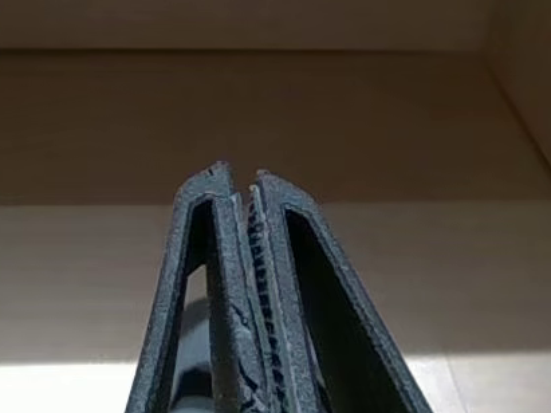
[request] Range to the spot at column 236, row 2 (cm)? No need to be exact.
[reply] Close to 139 cm.
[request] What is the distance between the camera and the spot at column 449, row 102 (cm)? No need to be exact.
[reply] Approximately 138 cm.
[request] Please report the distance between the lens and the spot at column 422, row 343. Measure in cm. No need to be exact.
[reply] 100 cm, roughly.
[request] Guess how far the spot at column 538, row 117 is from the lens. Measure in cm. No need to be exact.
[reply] It's 130 cm away.
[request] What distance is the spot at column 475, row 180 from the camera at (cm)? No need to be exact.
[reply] It's 124 cm away.
